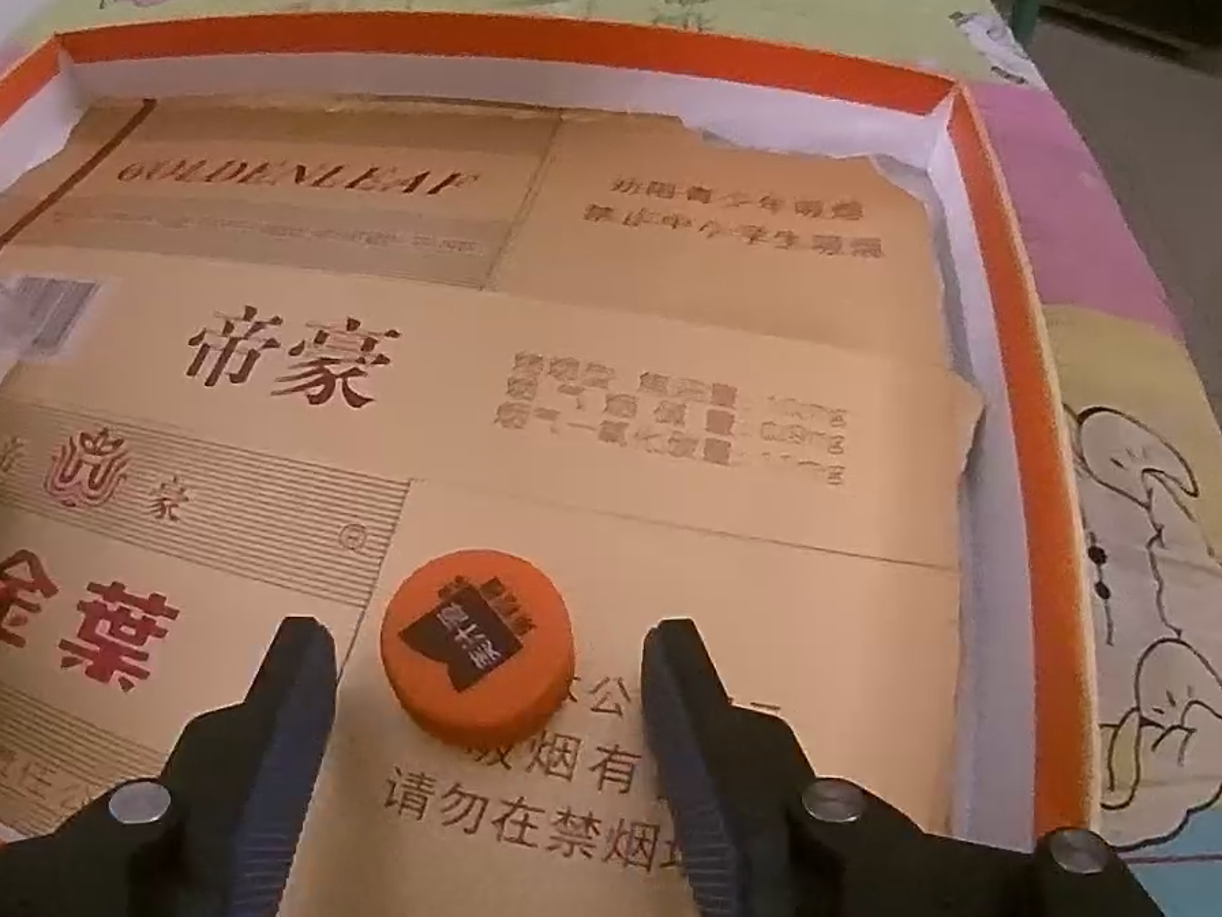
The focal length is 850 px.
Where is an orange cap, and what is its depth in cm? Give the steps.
Pixel: (476, 635)
Opposite edges: (477, 550), (477, 747)
Size in the image = 747 − 550 = 197 px
Physical size ≈ 3.0 cm
Depth = focal length × physical size / size in the image = 850 × 3.0 / 197 = 12.9 cm
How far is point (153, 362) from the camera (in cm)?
17.8
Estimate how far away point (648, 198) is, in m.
0.204
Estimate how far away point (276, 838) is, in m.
0.084
